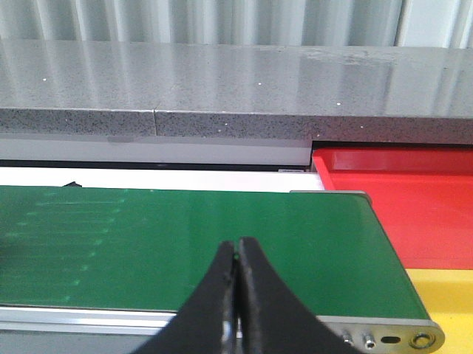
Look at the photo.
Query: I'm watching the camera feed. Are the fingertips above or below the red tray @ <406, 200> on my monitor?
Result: Below.
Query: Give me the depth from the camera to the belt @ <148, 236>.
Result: Approximately 0.298 m.
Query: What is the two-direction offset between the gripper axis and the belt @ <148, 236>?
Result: 0.074 m left and 0.086 m down.
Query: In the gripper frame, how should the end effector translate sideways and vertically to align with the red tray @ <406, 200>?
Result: 0.220 m right and 0.136 m down.
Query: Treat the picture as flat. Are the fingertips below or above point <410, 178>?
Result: Below.
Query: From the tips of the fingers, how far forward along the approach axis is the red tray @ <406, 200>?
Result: Approximately 0.338 m.
